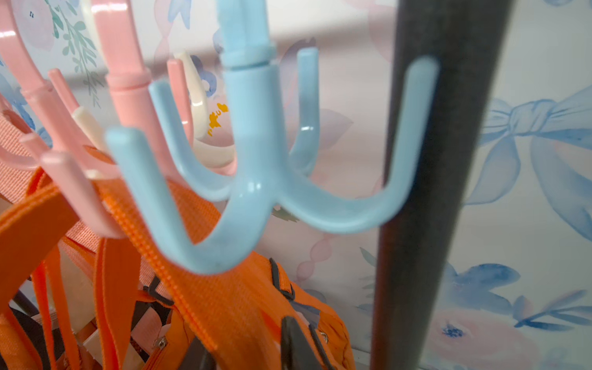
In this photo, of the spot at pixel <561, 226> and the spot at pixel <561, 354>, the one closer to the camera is the spot at pixel <561, 226>.
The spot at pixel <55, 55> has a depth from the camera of 14.6 inches.
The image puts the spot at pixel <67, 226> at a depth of 2.5 inches.
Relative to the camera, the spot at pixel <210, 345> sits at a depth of 2.9 inches.
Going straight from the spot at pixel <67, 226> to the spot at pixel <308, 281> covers 17.4 inches.
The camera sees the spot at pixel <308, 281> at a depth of 18.7 inches.
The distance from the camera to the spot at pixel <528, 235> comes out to 13.1 inches.
